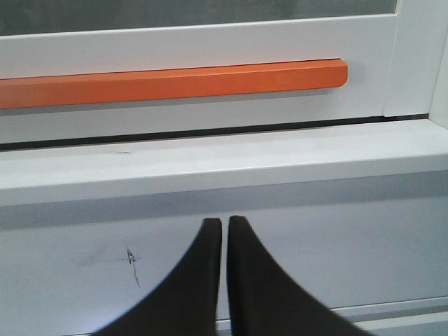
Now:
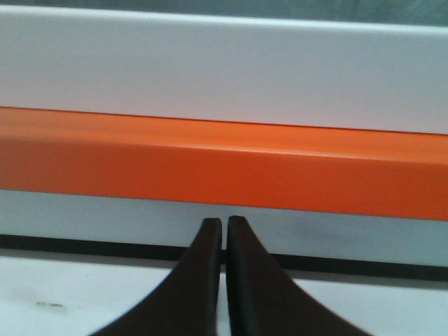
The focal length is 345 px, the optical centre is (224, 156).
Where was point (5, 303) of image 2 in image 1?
[79, 158]
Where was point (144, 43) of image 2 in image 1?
[131, 33]
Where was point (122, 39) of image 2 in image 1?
[121, 32]
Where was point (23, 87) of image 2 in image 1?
[79, 57]
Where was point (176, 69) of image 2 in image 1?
[144, 42]
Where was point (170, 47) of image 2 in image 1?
[141, 33]
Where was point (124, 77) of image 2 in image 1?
[123, 48]
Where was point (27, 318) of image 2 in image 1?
[93, 160]
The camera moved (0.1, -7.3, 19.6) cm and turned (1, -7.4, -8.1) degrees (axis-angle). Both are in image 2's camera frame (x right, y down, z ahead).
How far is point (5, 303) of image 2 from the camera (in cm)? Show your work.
In image 1: (79, 158)
Lens distortion: small
Without the rotation = (79, 158) rotated by (-1, 7.4, 8.1) degrees = (130, 147)
Parallax in y = 147 - 303 = -156 px
Pixels from centre = 147 - 156 = -9 px
Depth = (focal length · move down - pixels from centre · move ahead) / parallax = (345 · (-7.3) - (-9) · 19.6) / (-156) = (-2518.5 - (-176.4)) / (-156) = -2342.1 / (-156) = 15.0 cm
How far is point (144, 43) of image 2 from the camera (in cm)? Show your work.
In image 1: (131, 33)
Lens distortion: small
Without the rotation = (131, 33) rotated by (-1, 7.4, 8.1) degrees = (195, 34)
Parallax in x = 195 - 144 = 51 px
Pixels from centre = 195 - 224 = -29 px
Depth = (focal length · move right - pixels from centre · move ahead) / parallax = (345 · 0.1 - (-29) · 19.6) / 51 = (34.5 - (-568.4)) / 51 = 602.9 / 51 = 11.8 cm
